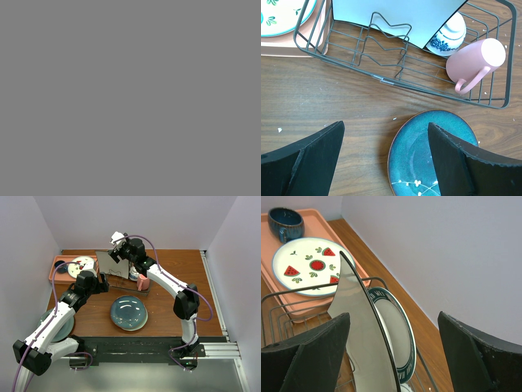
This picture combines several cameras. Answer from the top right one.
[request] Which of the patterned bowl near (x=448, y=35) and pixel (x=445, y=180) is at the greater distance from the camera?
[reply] the patterned bowl near (x=448, y=35)
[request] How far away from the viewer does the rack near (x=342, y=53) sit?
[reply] 357 mm
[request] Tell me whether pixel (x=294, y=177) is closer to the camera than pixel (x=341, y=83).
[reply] yes
